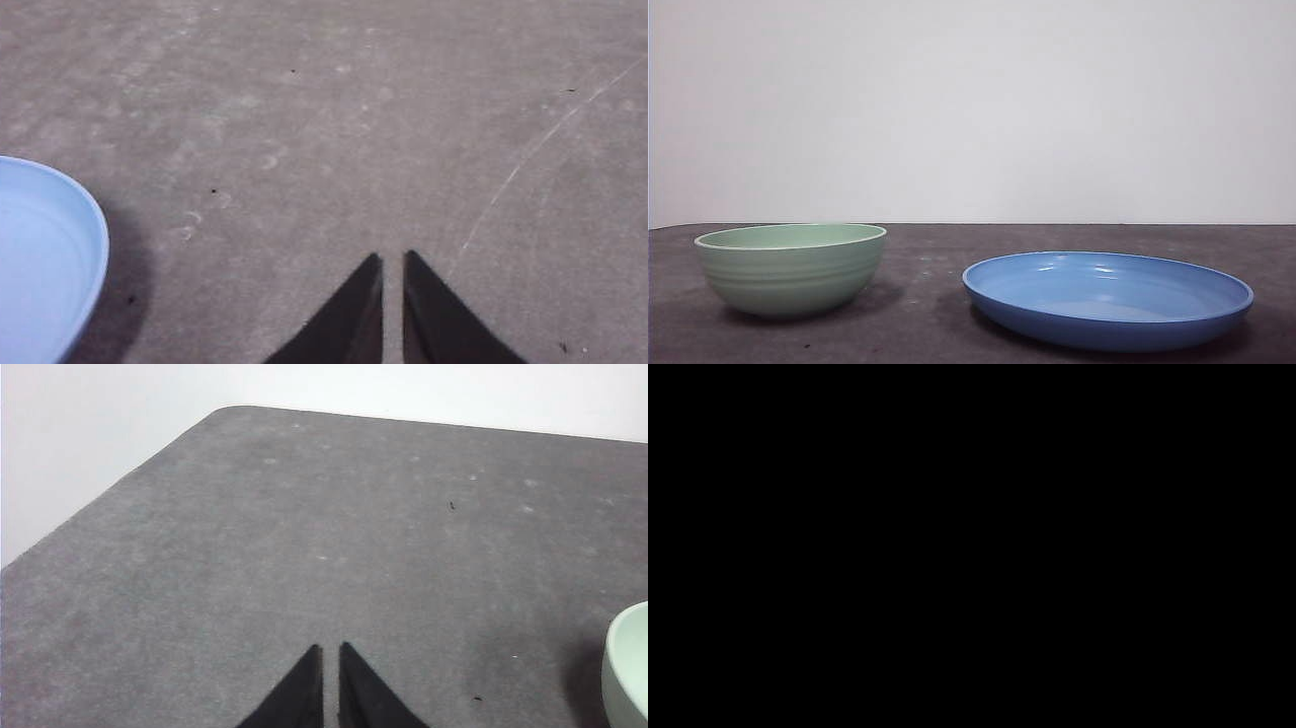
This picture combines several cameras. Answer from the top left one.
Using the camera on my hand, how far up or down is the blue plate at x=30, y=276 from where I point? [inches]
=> down 3.3
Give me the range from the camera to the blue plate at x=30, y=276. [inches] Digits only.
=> 10.4
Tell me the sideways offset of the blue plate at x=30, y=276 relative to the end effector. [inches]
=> left 6.6
